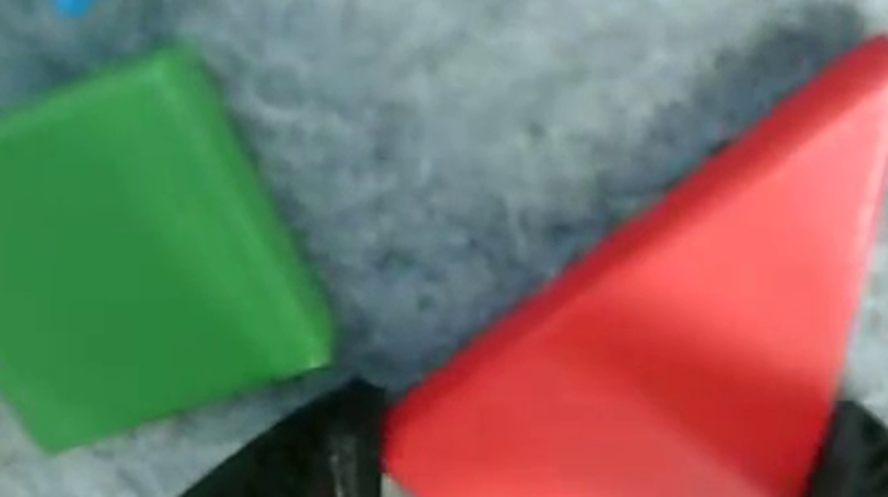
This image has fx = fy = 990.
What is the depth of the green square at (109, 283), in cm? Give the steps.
Actual size ≈ 3.5 cm
Edges: (25, 108), (171, 412)
Size in pixels = √((171 − 25)² + (412 − 108)²) = 337 px
Depth = focal length × actual size ÷ size in pixels = 990 × 3.5 ÷ 337 = 10.3 cm
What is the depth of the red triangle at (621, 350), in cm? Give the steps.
Actual size ≈ 3.5 cm
Edges: (500, 321), (832, 402)
Size in pixels = √((832 − 500)² + (402 − 321)²) = 342 px
Depth = focal length × actual size ÷ size in pixels = 990 × 3.5 ÷ 342 = 10.1 cm
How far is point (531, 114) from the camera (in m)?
0.101
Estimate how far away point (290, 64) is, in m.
0.099
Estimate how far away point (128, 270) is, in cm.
9.8
